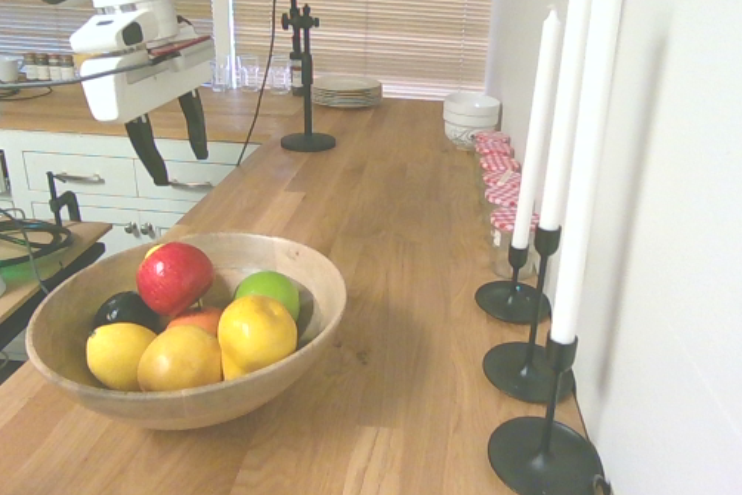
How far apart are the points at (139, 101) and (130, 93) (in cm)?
1.5
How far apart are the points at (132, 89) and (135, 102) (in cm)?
1.6
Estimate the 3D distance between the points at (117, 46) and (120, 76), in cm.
3.6
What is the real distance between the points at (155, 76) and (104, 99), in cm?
8.0
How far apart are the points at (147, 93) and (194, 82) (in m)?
0.093
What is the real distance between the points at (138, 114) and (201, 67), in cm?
13.5
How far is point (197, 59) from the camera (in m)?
0.785
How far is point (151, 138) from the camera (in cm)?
70.9
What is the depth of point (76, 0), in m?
0.702
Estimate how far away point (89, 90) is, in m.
0.646
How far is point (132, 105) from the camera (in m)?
0.670
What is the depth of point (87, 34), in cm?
64.0
